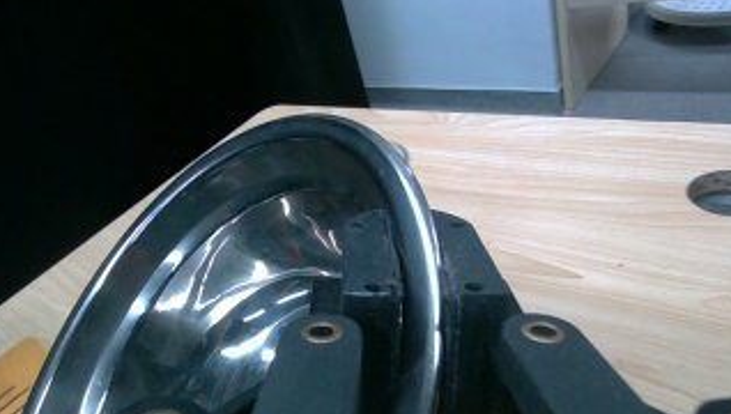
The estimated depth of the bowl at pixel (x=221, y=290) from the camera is 18 cm.
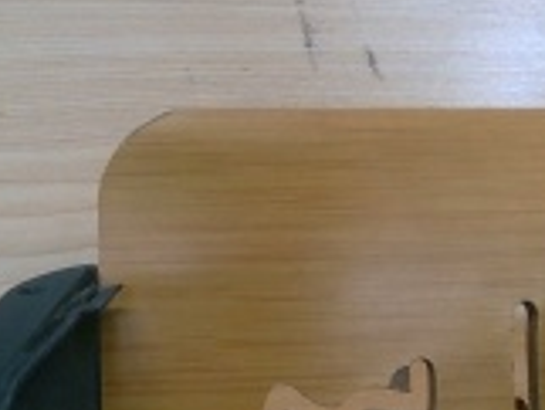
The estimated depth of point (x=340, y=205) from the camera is 9 cm.
